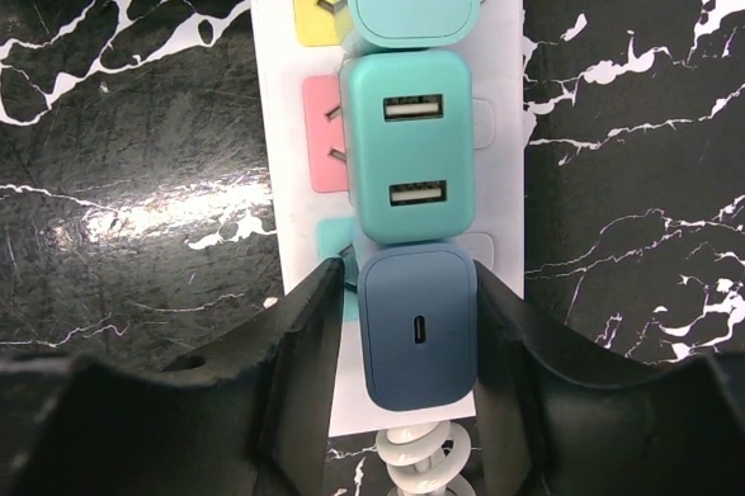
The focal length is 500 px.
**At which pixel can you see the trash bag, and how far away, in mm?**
not in frame

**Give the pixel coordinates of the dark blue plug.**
418,327

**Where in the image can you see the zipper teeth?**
not in view

